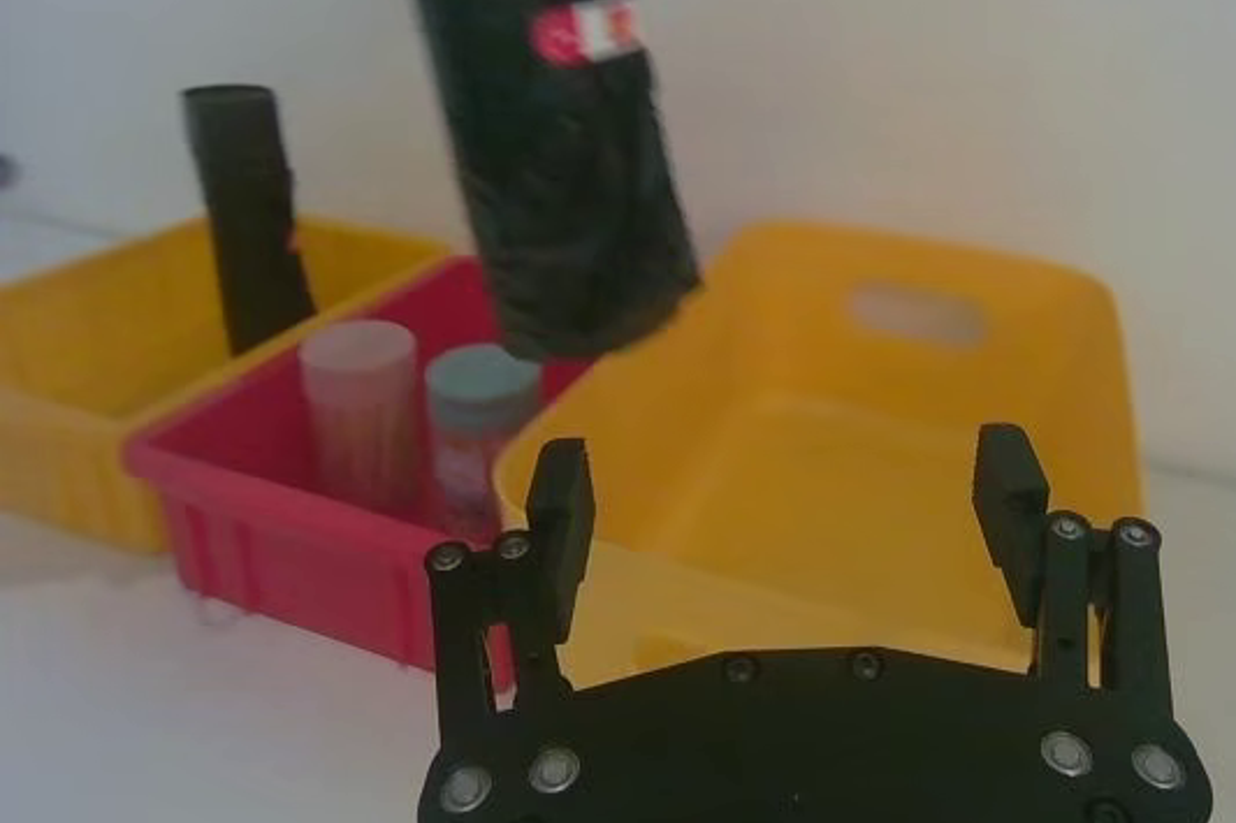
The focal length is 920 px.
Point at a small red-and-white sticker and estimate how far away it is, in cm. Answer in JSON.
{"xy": [594, 31], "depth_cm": 17.9}
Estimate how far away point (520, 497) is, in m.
0.287
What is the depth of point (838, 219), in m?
0.541
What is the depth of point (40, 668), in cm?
34.3
